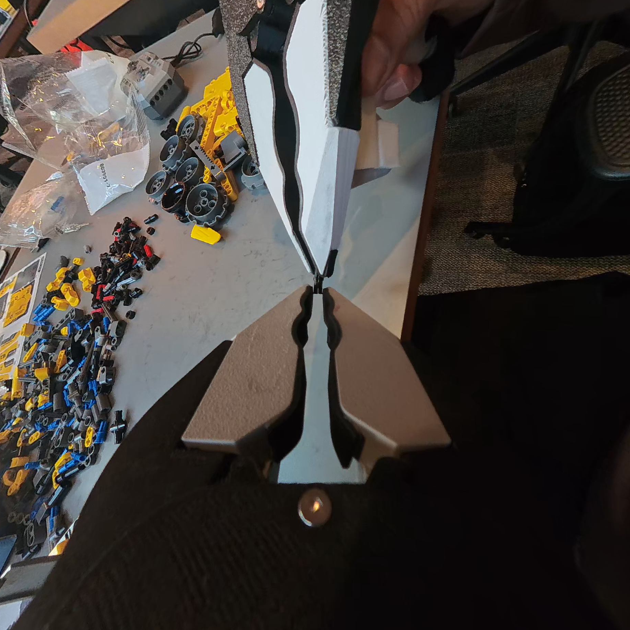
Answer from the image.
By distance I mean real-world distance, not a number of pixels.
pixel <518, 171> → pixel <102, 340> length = 107cm
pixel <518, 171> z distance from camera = 80cm
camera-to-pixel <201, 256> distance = 24cm
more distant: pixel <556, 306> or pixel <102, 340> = pixel <102, 340>
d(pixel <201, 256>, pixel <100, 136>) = 26cm
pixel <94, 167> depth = 33cm
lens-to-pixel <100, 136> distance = 34cm
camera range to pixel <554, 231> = 55cm
